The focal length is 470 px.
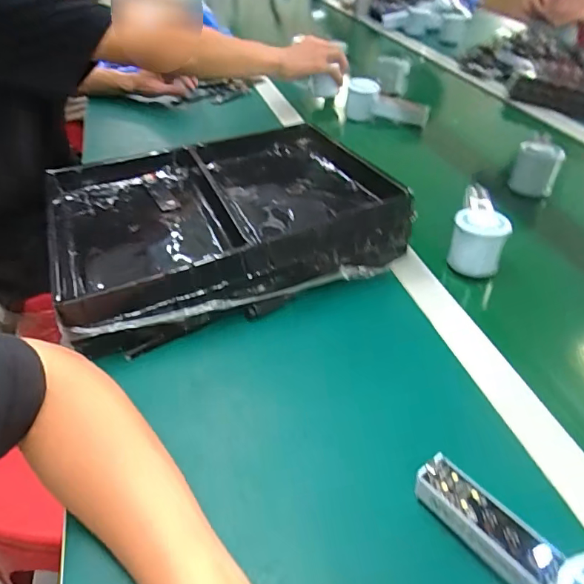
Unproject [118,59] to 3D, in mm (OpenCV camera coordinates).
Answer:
(-255, -343, 690)

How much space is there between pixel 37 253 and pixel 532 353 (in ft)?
2.88

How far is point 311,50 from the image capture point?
851 mm

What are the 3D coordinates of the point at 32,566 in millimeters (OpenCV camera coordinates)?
(-353, 374, 636)

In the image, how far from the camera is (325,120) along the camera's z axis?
94.9 cm

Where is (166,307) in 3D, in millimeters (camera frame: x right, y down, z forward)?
(-118, 14, 440)

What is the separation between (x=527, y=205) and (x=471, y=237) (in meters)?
0.24

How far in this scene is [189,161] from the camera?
25.03 inches

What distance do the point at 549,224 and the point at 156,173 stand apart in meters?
0.56

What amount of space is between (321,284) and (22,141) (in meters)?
0.54

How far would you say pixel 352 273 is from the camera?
0.52 m

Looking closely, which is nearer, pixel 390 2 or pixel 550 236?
pixel 550 236

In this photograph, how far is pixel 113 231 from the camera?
537 mm

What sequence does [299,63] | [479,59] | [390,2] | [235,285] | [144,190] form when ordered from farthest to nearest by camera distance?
1. [390,2]
2. [479,59]
3. [299,63]
4. [144,190]
5. [235,285]

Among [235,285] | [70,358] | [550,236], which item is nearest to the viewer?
[70,358]

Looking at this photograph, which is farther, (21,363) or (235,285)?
(235,285)

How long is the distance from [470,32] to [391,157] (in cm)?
61.3

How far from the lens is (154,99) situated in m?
0.93

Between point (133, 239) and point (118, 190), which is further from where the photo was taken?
point (118, 190)

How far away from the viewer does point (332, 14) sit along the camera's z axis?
5.705 ft

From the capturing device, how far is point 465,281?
54.0cm

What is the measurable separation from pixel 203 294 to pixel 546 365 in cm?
55.5

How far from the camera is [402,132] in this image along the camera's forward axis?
0.87m
